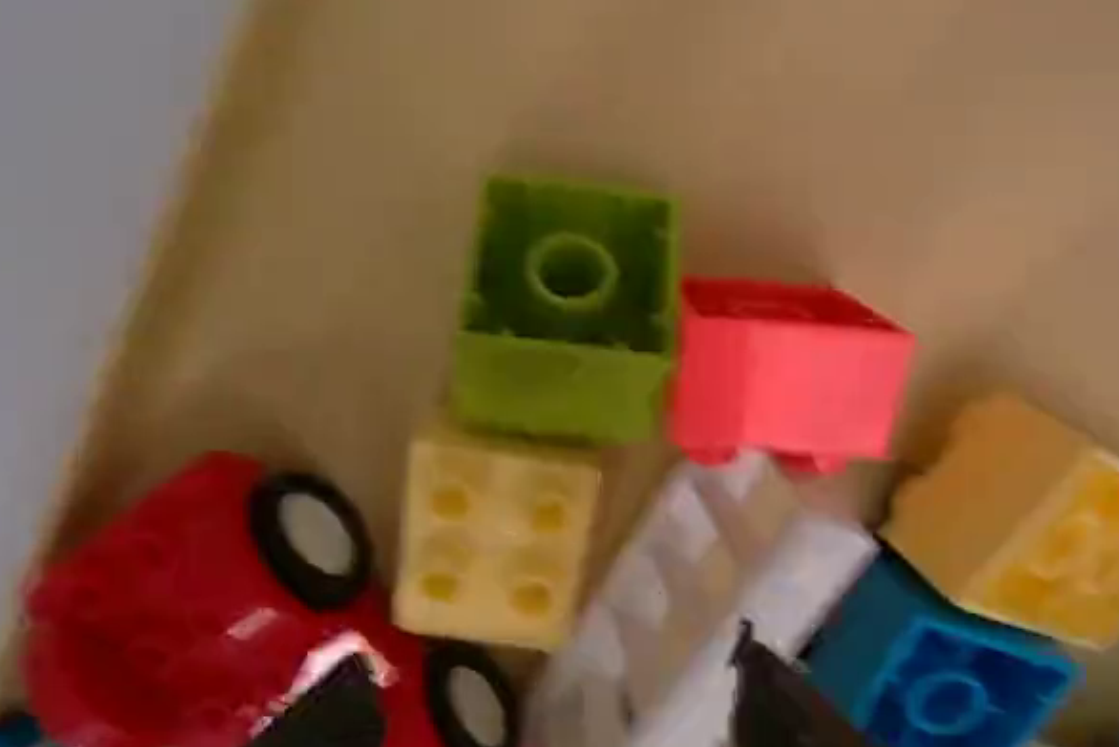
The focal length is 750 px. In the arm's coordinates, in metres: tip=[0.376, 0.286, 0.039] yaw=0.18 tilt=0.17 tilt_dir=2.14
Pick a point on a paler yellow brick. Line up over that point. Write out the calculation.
Paler yellow brick: at (499, 535)
Spot straight below the gripper: (570, 555)
Error right in the image ≈ -0.013 m
Error up in the image ≈ 0.003 m
Image right, in the arm's axes = (cos(yaw), sin(yaw)) = (cos(0.18), sin(0.18)) = (0.984, 0.179)
Image up, in the arm's axes = (-sin(yaw), cos(yaw)) = (-0.179, 0.984)
Move = error right × image right + error up × image up = -0.013 × (0.984, 0.179) + 0.003 × (-0.179, 0.984) = (-0.013, 0.001) m
Goal = tip + move = (0.376, 0.286) + (-0.013, 0.001) = (0.363, 0.287) m
Distance to move = √((-0.013)² + 0.001²) = 0.013 m
Lined up before the move (within 0.02 m)? 0.013 < 0.02, so yes
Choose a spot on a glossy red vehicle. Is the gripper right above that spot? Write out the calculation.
Glossy red vehicle: at (346, 640)
Spot straight below the gripper: (570, 555)
Error right in the image ≈ -0.041 m
Error up in the image ≈ -0.016 m
Image right, in the arm's axes = (cos(yaw), sin(yaw)) = (cos(0.18), sin(0.18)) = (0.984, 0.179)
Image up, in the arm's axes = (-sin(yaw), cos(yaw)) = (-0.179, 0.984)
Move = error right × image right + error up × image up = -0.041 × (0.984, 0.179) + (-0.016) × (-0.179, 0.984) = (-0.037, -0.023) m
Goal = tip + move = (0.376, 0.286) + (-0.037, -0.023) = (0.339, 0.263) m
Distance to move = √((-0.037)² + (-0.023)²) = 0.044 m
Lined up (within 0.02 m)? 0.044 ≥ 0.02, so no
